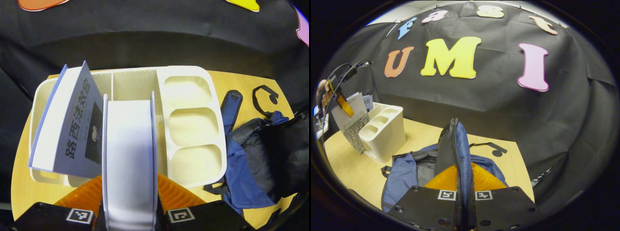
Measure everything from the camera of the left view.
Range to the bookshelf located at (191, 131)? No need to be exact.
Roughly 9 inches.

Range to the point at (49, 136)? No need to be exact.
Roughly 4 inches.

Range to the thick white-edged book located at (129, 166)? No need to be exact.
Roughly 4 inches.

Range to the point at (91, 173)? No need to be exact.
Roughly 7 inches.

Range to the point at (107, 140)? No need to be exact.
Roughly 4 inches.

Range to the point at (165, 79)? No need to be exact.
Roughly 9 inches.

